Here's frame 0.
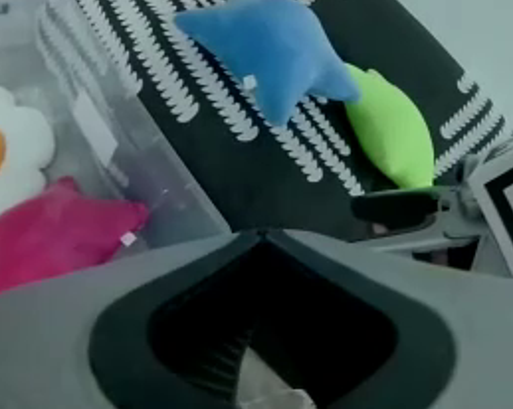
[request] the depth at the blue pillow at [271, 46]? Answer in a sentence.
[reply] The distance from the camera to the blue pillow at [271, 46] is 0.425 m.
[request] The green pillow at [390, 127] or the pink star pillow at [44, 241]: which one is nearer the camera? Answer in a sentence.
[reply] For the green pillow at [390, 127] versus the pink star pillow at [44, 241], closer to the camera is the pink star pillow.
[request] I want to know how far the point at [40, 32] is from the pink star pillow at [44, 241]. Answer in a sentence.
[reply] The pink star pillow at [44, 241] lies at a distance from the point at [40, 32] of about 0.525 m.
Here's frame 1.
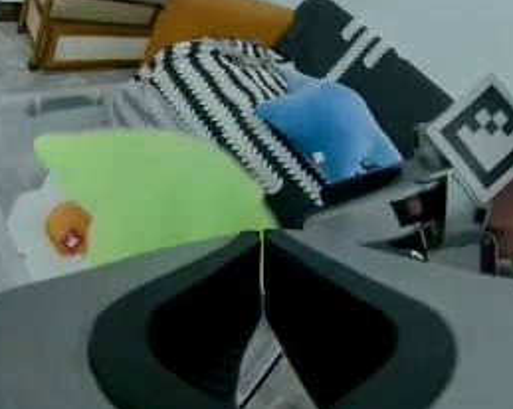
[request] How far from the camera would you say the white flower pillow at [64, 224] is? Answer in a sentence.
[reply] The distance from the camera to the white flower pillow at [64, 224] is 0.636 m.
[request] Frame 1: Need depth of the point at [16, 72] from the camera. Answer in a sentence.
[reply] The estimated depth of the point at [16, 72] from the camera is 0.767 m.
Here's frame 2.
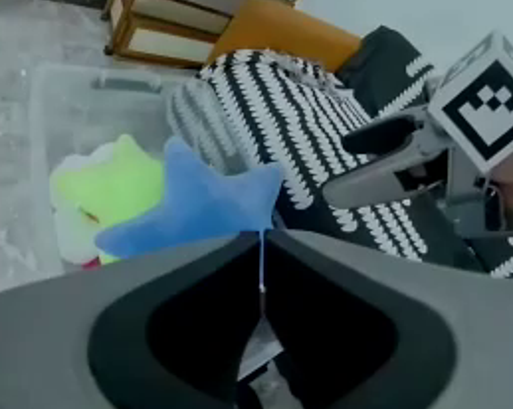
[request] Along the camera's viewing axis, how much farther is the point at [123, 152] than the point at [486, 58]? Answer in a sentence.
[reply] The offset in depth of the point at [123, 152] relative to the point at [486, 58] is 0.557 m.
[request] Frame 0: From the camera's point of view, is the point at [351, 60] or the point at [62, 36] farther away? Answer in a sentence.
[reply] Between the point at [62, 36] and the point at [351, 60], the object deeper in the scene is the point at [351, 60].
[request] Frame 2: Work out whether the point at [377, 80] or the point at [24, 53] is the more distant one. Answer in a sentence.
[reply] Out of the point at [377, 80] and the point at [24, 53], the one further from the camera is the point at [377, 80].
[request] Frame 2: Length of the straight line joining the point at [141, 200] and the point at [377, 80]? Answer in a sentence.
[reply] The direct distance between the point at [141, 200] and the point at [377, 80] works out to 0.899 m.
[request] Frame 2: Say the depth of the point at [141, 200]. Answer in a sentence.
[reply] The picture puts the point at [141, 200] at a depth of 0.594 m.
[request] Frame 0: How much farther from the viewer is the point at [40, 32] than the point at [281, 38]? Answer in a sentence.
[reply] The range offset of the point at [40, 32] beyond the point at [281, 38] is 0.131 m.
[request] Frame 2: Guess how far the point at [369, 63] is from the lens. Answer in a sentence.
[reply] Measured from the camera, the point at [369, 63] is 0.990 m away.
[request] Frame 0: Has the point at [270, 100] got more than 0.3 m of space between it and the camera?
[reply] yes
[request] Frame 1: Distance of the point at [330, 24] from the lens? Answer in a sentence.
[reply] The point at [330, 24] lies at roughly 0.945 m from the camera.
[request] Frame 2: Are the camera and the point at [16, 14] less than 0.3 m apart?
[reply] no
